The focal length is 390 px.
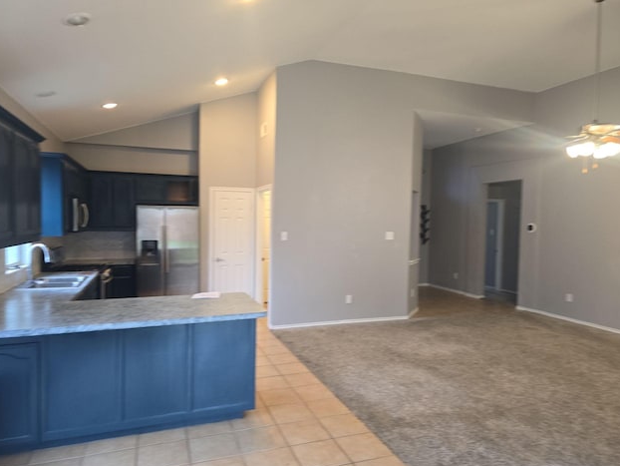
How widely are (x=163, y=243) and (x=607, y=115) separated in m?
6.57

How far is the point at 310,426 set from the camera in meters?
2.80

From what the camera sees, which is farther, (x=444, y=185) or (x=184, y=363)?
(x=444, y=185)

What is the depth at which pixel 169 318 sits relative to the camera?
98.9 inches

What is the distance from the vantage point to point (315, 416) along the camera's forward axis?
9.66 ft

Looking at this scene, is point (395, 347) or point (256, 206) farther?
point (256, 206)

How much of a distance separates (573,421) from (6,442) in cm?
386

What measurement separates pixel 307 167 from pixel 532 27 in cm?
299

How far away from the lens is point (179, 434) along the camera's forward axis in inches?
104

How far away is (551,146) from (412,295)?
3.22m

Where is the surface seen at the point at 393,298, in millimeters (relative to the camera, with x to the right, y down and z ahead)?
(1209, 956, 5709)

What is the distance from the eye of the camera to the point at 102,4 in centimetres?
241

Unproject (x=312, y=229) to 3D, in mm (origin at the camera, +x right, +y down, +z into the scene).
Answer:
(32, -54, 5281)

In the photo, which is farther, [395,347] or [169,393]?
[395,347]

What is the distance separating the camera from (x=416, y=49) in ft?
16.0

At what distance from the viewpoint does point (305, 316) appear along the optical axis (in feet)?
17.3

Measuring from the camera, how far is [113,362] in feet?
8.26

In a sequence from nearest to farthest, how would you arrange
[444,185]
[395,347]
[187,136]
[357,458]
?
[357,458] → [395,347] → [187,136] → [444,185]

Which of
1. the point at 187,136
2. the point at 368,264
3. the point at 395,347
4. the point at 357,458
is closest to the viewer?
the point at 357,458

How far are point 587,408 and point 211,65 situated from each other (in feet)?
15.6

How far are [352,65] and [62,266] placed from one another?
4.74 metres

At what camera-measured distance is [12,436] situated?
2335 mm

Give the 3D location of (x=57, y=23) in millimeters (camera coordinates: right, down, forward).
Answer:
(-1630, -1350, 2507)
